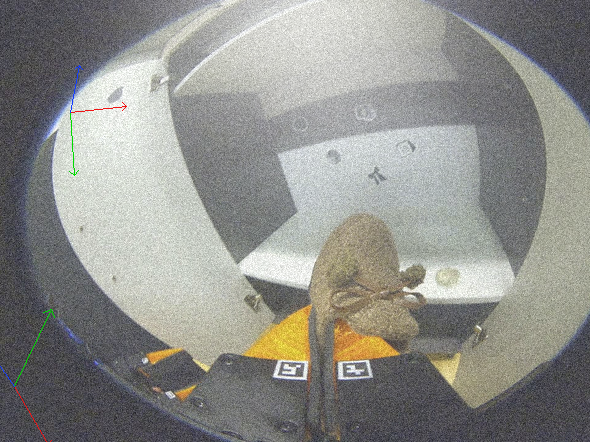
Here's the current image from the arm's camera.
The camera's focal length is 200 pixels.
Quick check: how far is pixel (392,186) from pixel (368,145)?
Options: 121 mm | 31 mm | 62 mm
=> 121 mm
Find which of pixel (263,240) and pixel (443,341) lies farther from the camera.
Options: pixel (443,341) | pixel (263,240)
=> pixel (263,240)
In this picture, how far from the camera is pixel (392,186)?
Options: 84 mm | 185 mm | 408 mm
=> 408 mm
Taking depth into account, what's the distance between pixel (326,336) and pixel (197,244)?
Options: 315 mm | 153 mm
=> 315 mm
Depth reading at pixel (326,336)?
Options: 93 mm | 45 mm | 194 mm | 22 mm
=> 93 mm
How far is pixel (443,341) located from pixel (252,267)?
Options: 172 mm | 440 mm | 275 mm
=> 440 mm
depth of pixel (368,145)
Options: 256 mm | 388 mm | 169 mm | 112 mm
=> 388 mm
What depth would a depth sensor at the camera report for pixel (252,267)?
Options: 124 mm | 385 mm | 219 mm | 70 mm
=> 385 mm
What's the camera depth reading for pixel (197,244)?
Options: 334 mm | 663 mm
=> 334 mm
